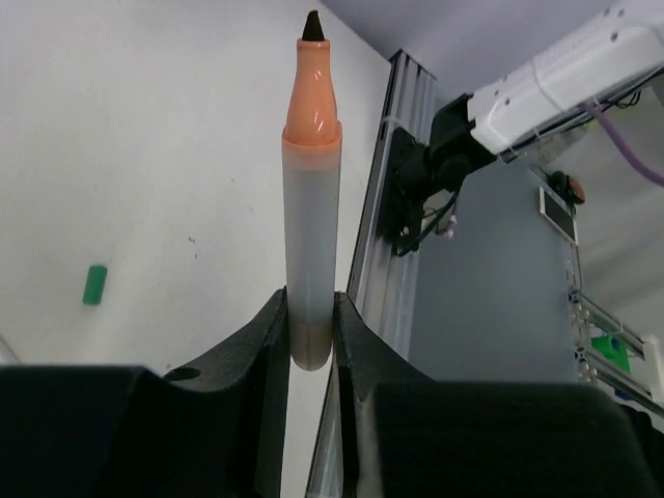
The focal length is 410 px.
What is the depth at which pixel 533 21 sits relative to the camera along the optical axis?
2.086 ft

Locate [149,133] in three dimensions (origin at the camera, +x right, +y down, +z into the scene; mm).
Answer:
(-173, -114, 388)

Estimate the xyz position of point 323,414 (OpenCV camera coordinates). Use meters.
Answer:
(-0.007, 0.163, 0.405)

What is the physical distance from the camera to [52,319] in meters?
0.297

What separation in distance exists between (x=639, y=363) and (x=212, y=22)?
1.063 metres

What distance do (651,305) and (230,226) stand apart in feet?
5.351

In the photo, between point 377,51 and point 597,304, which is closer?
point 377,51

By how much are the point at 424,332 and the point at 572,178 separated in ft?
2.267

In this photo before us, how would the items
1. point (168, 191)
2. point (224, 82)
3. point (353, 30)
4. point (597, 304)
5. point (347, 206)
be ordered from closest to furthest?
point (168, 191) < point (224, 82) < point (347, 206) < point (353, 30) < point (597, 304)

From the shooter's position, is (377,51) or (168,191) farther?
(377,51)

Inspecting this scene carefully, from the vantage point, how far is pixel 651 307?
1448 mm

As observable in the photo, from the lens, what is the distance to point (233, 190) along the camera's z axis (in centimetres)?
42.4

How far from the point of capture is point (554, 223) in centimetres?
85.6

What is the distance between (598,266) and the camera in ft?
4.275

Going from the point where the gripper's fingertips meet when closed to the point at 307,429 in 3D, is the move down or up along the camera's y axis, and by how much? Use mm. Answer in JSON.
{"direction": "down", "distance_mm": 153}

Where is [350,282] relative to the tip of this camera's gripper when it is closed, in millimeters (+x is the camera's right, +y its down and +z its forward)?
(29, 19, 336)

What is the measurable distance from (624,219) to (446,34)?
78.4cm

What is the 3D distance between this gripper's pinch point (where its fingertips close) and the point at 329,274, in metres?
0.034

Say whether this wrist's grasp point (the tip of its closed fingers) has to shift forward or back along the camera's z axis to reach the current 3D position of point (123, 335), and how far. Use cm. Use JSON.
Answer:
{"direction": "forward", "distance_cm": 17.2}

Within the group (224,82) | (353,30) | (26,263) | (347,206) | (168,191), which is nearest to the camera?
(26,263)

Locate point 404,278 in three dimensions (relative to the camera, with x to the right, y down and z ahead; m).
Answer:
(0.096, 0.035, 0.532)

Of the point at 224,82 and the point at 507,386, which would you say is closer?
the point at 507,386

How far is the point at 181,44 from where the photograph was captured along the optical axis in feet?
1.452

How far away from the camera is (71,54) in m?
0.366

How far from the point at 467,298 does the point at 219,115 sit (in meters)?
0.424

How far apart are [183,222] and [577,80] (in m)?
0.390

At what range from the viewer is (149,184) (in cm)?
37.3
